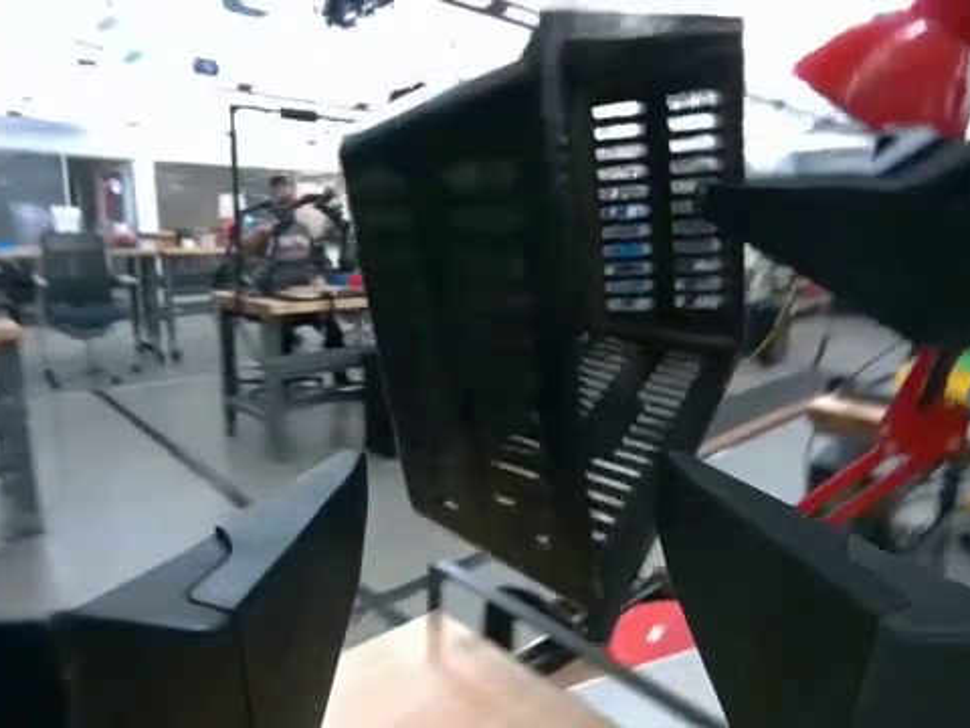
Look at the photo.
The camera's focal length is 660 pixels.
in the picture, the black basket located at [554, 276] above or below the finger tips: above
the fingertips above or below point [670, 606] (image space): above
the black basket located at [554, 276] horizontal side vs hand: right
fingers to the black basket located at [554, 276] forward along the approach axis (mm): 47
